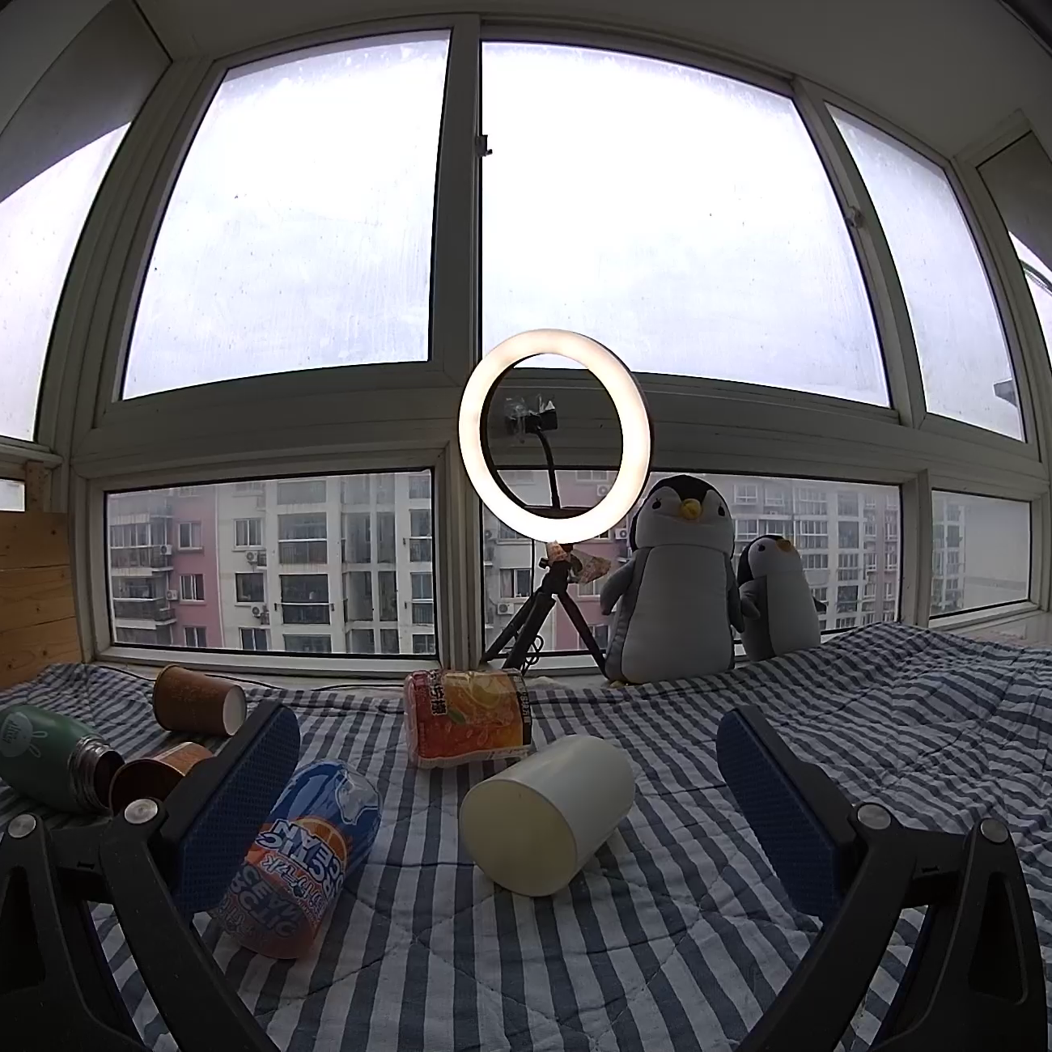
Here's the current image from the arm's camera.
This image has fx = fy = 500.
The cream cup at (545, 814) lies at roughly 23.0 cm from the camera.
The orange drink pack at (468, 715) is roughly 10.5 cm across.
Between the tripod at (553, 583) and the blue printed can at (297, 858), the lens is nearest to the blue printed can.
